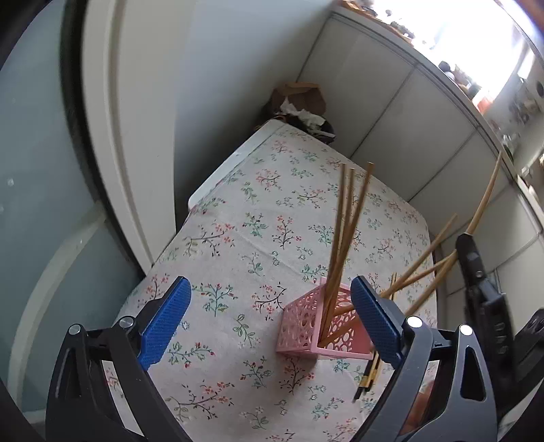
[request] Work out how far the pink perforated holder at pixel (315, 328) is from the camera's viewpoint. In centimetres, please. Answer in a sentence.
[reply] It's about 16.9cm away.
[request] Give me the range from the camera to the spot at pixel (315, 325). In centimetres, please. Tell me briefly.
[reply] 17.1cm, roughly.
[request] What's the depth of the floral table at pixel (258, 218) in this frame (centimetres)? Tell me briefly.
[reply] 33.8cm from the camera.
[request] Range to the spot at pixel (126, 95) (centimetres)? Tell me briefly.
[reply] Approximately 8.1cm.
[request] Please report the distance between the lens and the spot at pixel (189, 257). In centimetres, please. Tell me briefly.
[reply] Looks like 25.7cm.
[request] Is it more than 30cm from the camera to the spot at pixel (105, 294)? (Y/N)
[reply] N
